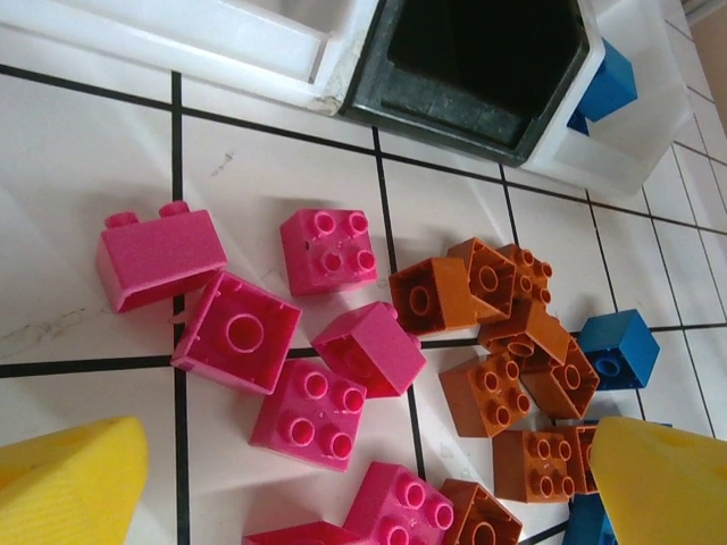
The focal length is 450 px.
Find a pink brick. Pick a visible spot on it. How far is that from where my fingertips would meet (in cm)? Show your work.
Where the fingertips would meet: at (368, 438), depth ≈ 9.4 cm
Pink brick: at (314, 414), depth ≈ 15.7 cm
Ahead = object depth - fingertip depth = 15.7 - 9.4 = 6.3 cm
Right of the fingertips ≈ -1.8 cm
Down from the fingertips ≈ 1.5 cm
Straight-line distance = sqrt(ahead^2 + right^2 + down^2) = sqrt(6.3^2 + (-1.8)^2 + 1.5^2) = 6.7 cm
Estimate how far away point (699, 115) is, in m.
0.556
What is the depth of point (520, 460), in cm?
20.9
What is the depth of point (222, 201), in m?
0.180
